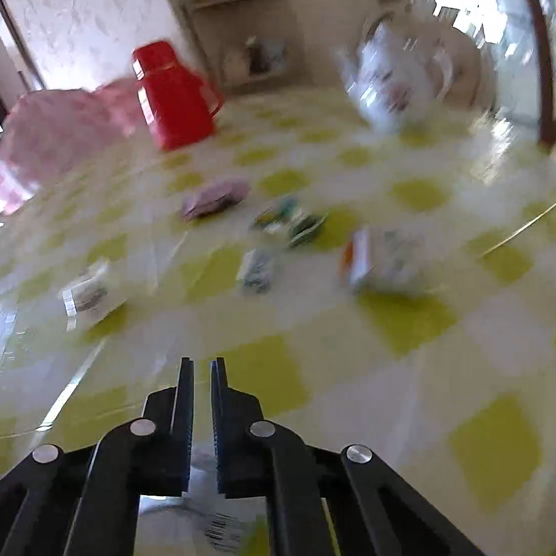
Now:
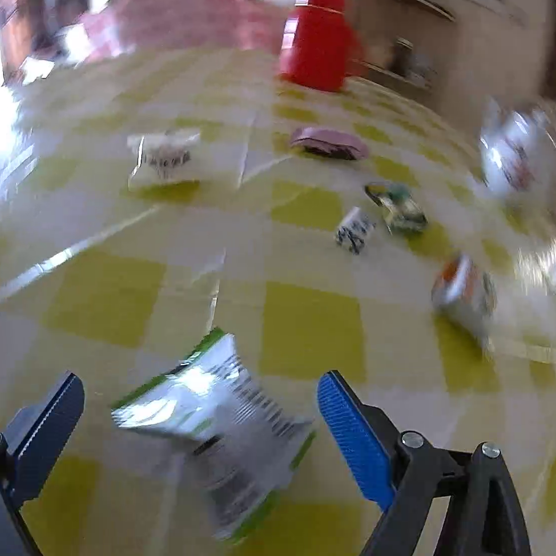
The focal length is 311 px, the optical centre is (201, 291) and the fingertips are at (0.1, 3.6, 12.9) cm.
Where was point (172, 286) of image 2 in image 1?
[135, 400]
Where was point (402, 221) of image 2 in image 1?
[295, 236]
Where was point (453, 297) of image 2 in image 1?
[362, 277]
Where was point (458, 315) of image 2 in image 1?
[377, 288]
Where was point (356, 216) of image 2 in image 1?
[252, 260]
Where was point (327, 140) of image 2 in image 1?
[209, 200]
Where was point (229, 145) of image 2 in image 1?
[137, 252]
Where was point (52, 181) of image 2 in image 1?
[19, 357]
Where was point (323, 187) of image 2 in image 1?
[223, 245]
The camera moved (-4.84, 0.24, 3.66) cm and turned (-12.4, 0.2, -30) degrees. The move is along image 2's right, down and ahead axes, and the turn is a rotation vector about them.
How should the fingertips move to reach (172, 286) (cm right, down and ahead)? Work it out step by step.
In image 1: (135, 400)
Lens distortion: too large to triangulate
Depth ≈ 16.4 cm
Right of the camera = (x − centre x) × depth / focal length = (172 − 201) × 16.4 / 311 = -1.5 cm
Down from the camera = (y − centre y) × depth / focal length = (286 − 291) × 16.4 / 311 = -0.3 cm
Offset = (right, down, depth) − fingertips = (-1.5, -0.3, 16.4) − (0.1, 3.6, 12.9) = (-1.6, -3.9, 3.5) cm
Would closing now pinch that exact spot? no
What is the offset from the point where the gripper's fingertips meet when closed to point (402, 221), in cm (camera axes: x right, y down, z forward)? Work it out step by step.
In image 1: (295, 236)
Lens distortion: too large to triangulate
Depth ≈ 19.2 cm
Right of the camera ≈ 14.9 cm
Down from the camera ≈ -5.2 cm
Offset = (right, down, depth) − fingertips = (14.9, -5.2, 19.2) − (0.1, 3.6, 12.9) = (14.8, -8.8, 6.3) cm
Would closing now pinch that exact spot? no
